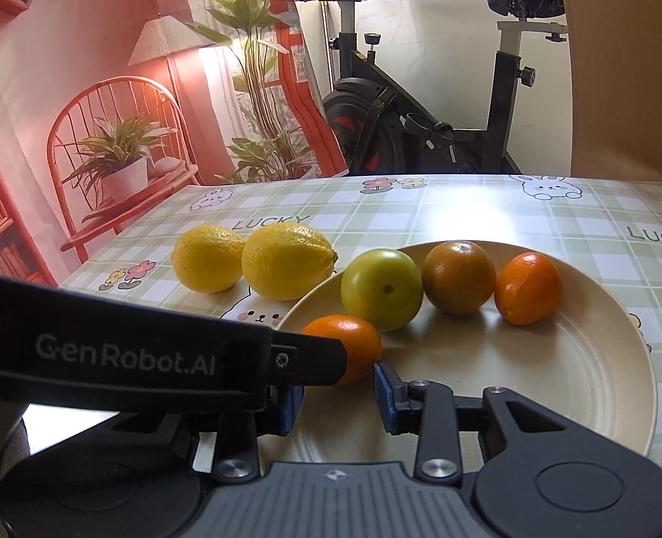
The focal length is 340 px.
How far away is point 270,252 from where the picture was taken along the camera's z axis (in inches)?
8.50

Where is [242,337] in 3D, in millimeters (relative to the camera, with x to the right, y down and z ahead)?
(-18, 14, 68)

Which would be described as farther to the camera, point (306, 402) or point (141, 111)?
point (141, 111)

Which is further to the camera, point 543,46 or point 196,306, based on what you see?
point 543,46

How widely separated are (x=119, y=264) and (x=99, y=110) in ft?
1.87

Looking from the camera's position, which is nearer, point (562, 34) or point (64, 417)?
point (64, 417)

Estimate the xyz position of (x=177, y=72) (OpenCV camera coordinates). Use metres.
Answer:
(-0.417, -0.537, 0.772)

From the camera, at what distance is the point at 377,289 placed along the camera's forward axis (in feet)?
0.56

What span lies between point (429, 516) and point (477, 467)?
0.298 feet

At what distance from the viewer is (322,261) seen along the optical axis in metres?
0.22

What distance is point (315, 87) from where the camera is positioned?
111.3 cm

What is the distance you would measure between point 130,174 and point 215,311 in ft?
2.41

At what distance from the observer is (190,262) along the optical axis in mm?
243

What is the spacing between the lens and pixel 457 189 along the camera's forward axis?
1.123ft

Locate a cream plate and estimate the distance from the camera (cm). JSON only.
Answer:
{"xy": [571, 371], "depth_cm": 13.6}

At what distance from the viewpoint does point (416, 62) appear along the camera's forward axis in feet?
3.72

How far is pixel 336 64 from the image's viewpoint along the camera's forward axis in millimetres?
1309

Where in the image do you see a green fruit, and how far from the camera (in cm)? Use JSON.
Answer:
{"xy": [381, 288], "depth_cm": 17.0}

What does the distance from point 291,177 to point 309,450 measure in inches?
40.79
